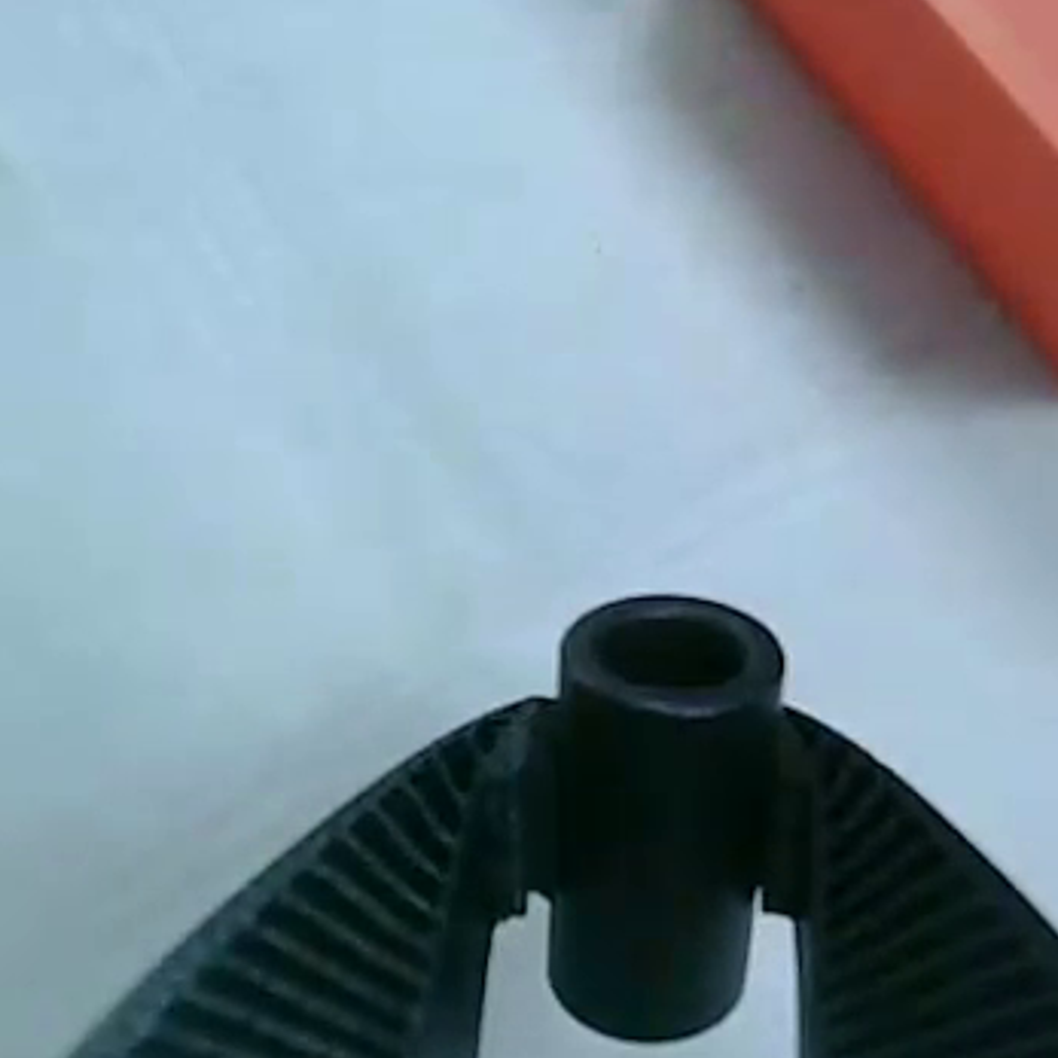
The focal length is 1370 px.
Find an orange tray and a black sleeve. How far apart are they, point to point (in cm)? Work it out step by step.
Orange tray: pixel (919, 120), depth ≈ 17.8 cm
Black sleeve: pixel (666, 882), depth ≈ 12.5 cm
Offset in the image plane ≈ 9.1 cm
Depth offset = 17.8 − 12.5 = 5.3 cm
Straight-line distance = √(offset in the image plane² + depth offset²) = √(9.1² + 5.3²) = 10.5 cm
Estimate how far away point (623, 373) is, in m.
0.20
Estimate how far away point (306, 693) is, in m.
0.20
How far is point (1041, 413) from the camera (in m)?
0.19
